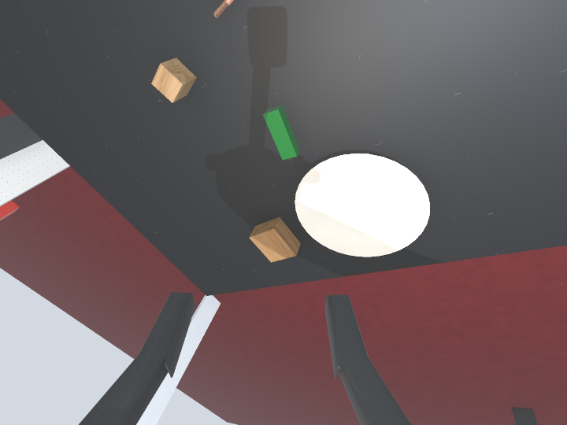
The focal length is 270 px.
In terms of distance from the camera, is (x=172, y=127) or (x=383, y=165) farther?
(x=172, y=127)

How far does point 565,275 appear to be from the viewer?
110.7 centimetres

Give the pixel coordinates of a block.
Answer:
(281, 132)

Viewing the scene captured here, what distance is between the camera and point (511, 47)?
240mm

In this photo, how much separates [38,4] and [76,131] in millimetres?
179

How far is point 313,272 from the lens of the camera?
51.8cm

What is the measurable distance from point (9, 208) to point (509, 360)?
351.8 cm

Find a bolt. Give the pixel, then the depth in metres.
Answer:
(222, 8), 0.280 metres

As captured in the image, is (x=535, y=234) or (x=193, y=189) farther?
(x=193, y=189)

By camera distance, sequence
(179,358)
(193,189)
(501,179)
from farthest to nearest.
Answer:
1. (179,358)
2. (193,189)
3. (501,179)

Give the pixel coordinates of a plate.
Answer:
(362, 205)

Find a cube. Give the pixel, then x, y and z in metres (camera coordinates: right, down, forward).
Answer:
(173, 79), at (-0.129, -0.155, 0.319)

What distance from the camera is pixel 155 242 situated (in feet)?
2.02

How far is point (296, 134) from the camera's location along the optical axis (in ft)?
1.15

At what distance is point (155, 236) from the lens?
23.65 inches

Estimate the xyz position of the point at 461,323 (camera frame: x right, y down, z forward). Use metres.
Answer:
(0.964, 0.598, 1.472)

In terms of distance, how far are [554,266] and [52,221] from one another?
3077mm

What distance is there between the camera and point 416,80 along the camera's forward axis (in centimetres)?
27.6

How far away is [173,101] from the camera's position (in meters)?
0.34

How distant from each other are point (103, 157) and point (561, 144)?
63.8cm

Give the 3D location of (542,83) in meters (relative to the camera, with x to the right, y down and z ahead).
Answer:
(0.236, -0.118, 0.248)
